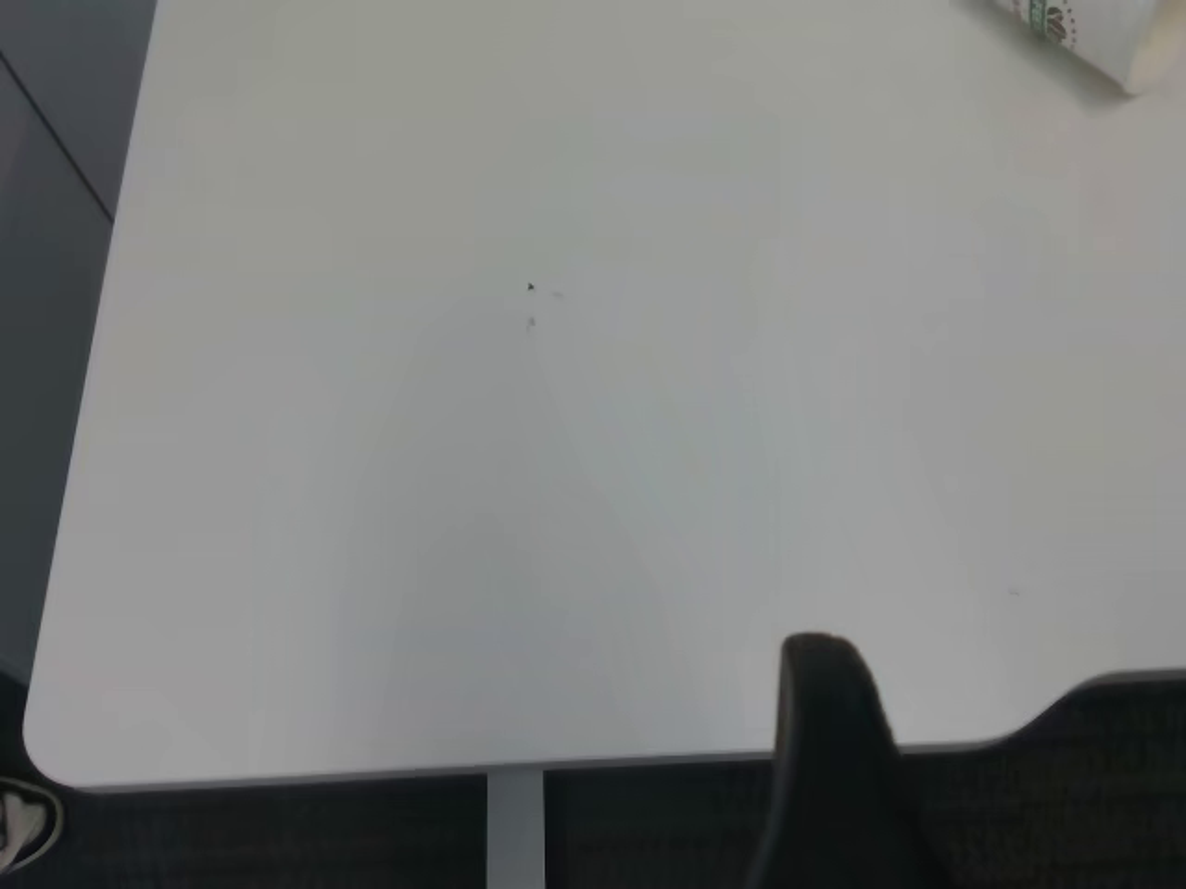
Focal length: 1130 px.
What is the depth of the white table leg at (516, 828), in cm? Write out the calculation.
True size: about 6.3 cm
Edges: (488, 828), (543, 828)
Size in the image = 543 - 488 = 55 px
Distance from the camera = focal length * true size / size in the image = 1130 * 6.3 / 55 = 129.4 cm
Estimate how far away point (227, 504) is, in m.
0.54
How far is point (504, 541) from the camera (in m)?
0.53
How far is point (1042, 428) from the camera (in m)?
0.54
